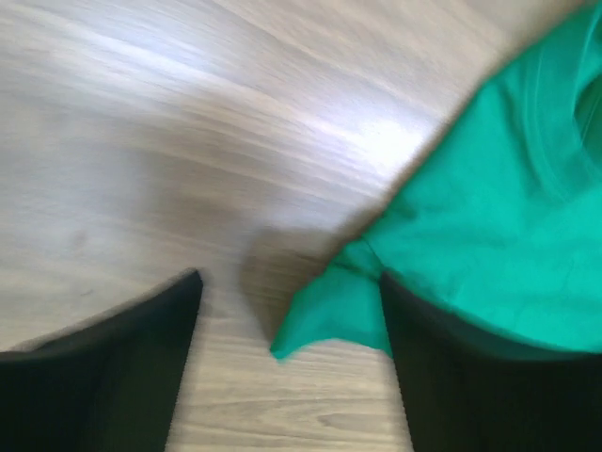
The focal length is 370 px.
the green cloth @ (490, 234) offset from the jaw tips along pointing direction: 2.9 inches
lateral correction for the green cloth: Right
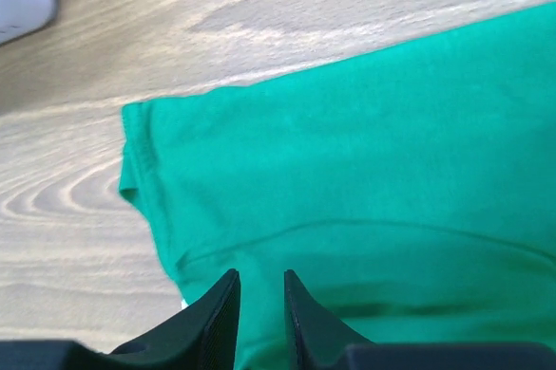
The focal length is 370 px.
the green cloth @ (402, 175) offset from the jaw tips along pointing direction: 1.5 inches
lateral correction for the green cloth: Right
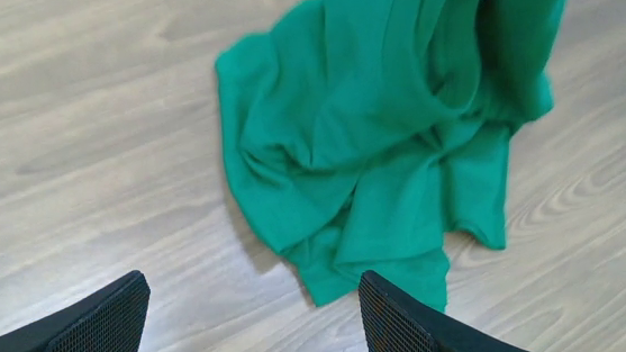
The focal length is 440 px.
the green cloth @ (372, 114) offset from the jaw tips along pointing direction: 6.6 inches
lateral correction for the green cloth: Right
